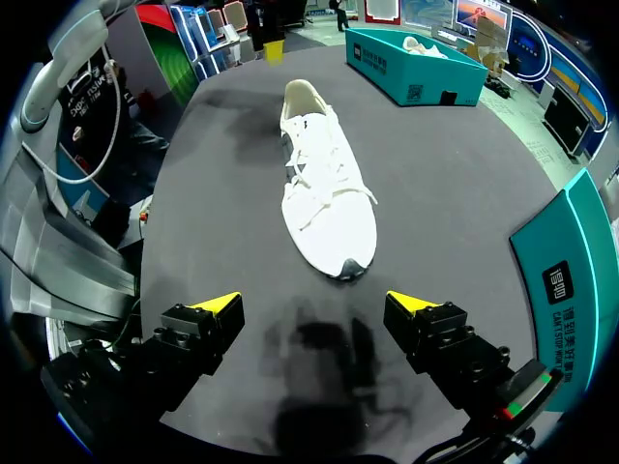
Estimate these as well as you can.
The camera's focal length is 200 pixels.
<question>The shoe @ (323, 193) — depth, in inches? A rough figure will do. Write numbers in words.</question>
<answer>Eight inches</answer>
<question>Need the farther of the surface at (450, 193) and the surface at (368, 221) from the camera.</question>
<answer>The surface at (450, 193)</answer>
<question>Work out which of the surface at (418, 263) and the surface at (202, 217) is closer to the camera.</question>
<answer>The surface at (418, 263)</answer>
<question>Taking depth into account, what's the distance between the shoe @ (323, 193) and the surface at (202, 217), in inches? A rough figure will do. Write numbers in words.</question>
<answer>Nine inches</answer>
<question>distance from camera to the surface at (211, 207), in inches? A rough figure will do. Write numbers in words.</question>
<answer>Twelve inches</answer>
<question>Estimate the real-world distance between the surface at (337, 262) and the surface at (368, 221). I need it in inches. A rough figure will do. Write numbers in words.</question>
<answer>Two inches</answer>
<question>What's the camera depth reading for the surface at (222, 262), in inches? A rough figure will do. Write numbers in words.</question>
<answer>Ten inches</answer>
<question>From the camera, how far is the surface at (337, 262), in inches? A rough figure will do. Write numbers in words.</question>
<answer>Eight inches</answer>
